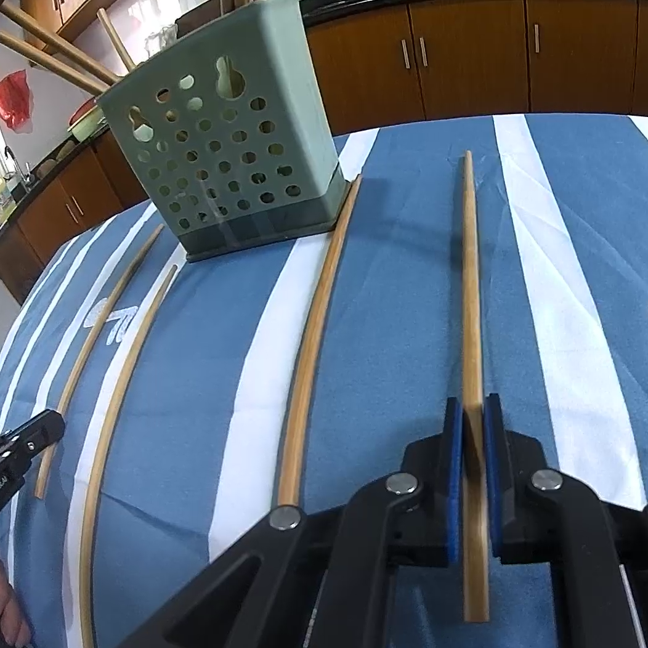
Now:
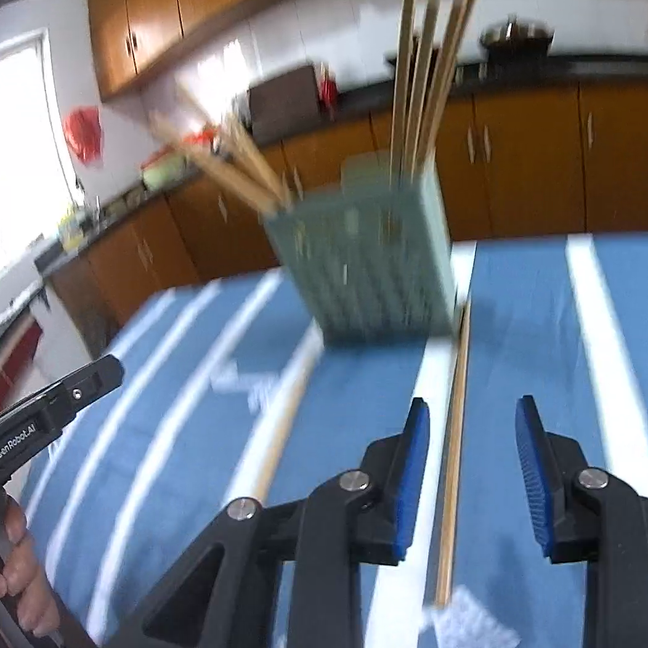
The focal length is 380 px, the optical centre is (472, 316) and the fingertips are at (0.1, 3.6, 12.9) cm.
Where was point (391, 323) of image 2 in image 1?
[252, 218]
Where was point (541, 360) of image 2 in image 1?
[446, 242]
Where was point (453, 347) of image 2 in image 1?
[329, 236]
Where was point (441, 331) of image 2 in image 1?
[313, 214]
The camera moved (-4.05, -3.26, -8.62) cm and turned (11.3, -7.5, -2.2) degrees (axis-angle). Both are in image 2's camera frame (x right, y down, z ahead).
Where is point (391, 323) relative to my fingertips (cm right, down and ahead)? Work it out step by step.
Match in image 1: (252, 218)
Lens distortion: too large to triangulate
Estimated depth ≈ 31.1 cm
Right of the camera ≈ -6.8 cm
Down from the camera ≈ 0.6 cm
From the fingertips = (right, down, depth) - fingertips = (-6.8, 0.6, 31.1) - (0.1, 3.6, 12.9) = (-6.9, -3.0, 18.2) cm
Between the fingers? no
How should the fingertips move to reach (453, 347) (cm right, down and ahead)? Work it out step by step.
Match in image 1: (329, 236)
Lens distortion: too large to triangulate
Estimated depth ≈ 31.5 cm
Right of the camera = (x - centre x) · depth / focal length = (453 - 472) · 31.5 / 380 = -1.6 cm
Down from the camera = (y - centre y) · depth / focal length = (347 - 316) · 31.5 / 380 = 2.6 cm
From the fingertips = (right, down, depth) - fingertips = (-1.6, 2.6, 31.5) - (0.1, 3.6, 12.9) = (-1.7, -1.0, 18.6) cm
Between the fingers? no
